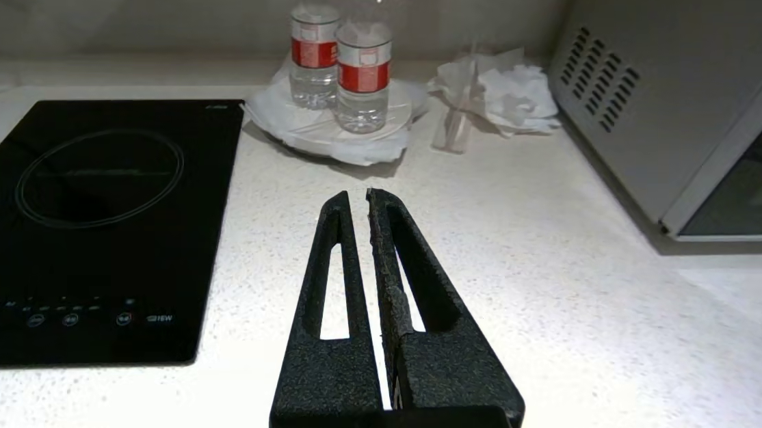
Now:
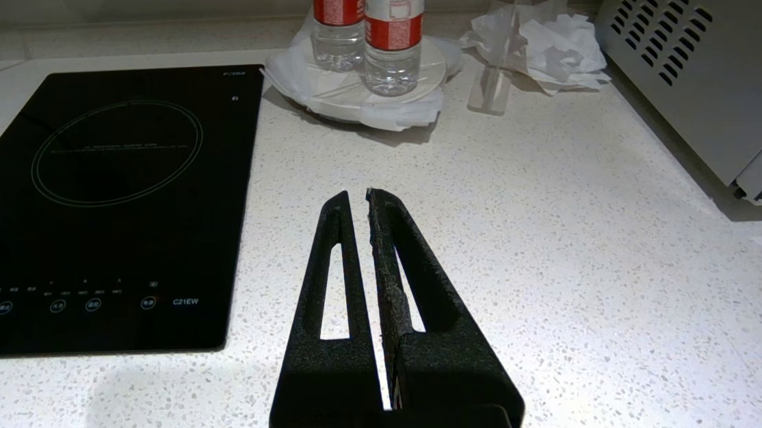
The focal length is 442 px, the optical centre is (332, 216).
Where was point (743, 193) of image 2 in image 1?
[666, 230]
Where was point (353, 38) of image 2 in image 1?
[327, 79]
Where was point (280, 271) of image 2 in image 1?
[251, 292]
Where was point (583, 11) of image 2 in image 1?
[537, 63]
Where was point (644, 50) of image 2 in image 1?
[587, 101]
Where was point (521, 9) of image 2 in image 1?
[481, 59]
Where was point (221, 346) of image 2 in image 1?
[192, 360]
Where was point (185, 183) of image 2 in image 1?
[164, 208]
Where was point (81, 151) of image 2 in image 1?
[65, 175]
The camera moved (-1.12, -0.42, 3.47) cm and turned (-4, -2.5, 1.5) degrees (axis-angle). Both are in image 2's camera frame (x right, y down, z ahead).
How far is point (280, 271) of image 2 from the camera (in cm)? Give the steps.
Same point in image 1: (251, 292)
Lens distortion: small
Without the rotation = (251, 292) rotated by (4, 2.5, -1.5) degrees = (273, 262)
Disparity in y = 262 − 271 = -9 px, too small to triangulate
Depth ≈ 39.4 cm
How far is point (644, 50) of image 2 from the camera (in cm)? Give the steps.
Same point in image 1: (587, 101)
Lens distortion: small
Without the rotation = (587, 101) rotated by (4, 2.5, -1.5) degrees = (616, 56)
Disparity in x = 616 − 644 = -28 px
Pixels from centre = 616 − 332 = 284 px
Depth = (focal length × move right − pixels from centre × move ahead) ÷ disparity = (442 × (-1.12) − 284 × 3.47) ÷ (-28) = (-495.04 − 985.48) ÷ (-28) = -1480.52 ÷ (-28) = 52.9 cm
